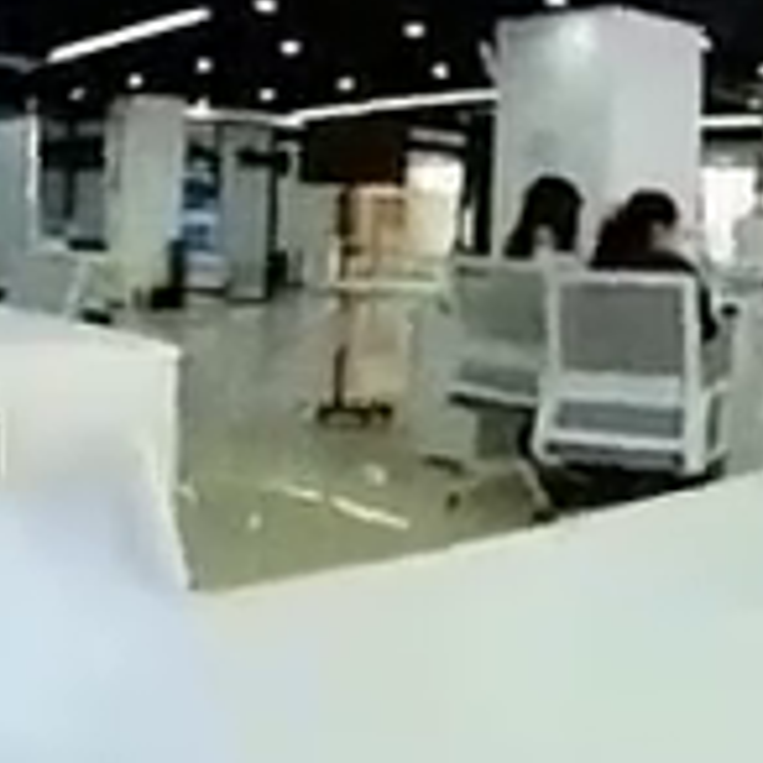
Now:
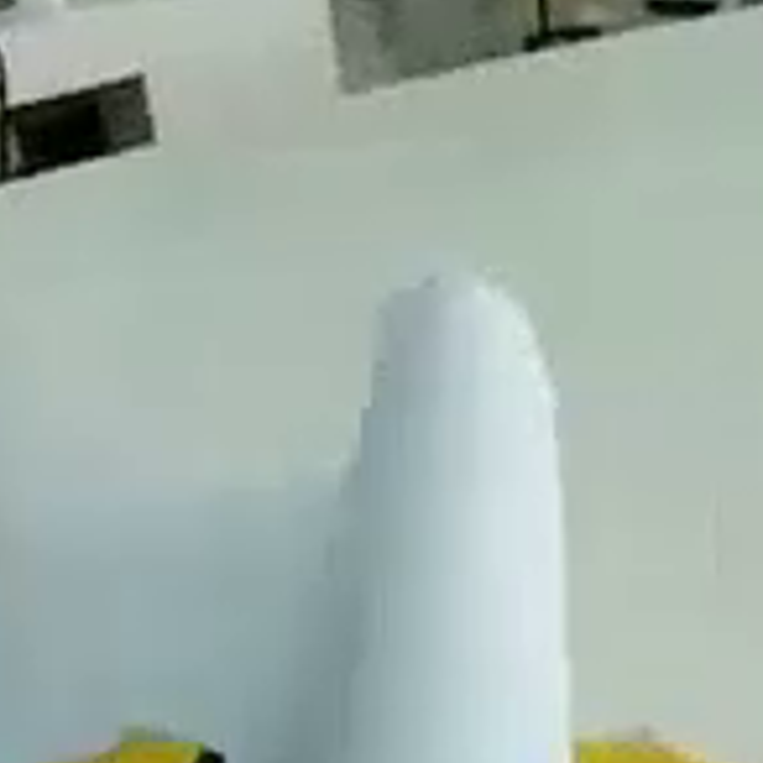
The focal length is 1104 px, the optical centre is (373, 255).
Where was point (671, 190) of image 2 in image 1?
[647, 730]
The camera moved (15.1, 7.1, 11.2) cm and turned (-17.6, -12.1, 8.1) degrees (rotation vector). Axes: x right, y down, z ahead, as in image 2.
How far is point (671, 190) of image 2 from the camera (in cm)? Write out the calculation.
Same point in image 1: (647, 730)
Lens distortion: too large to triangulate
Estimated depth ≈ 37.0 cm
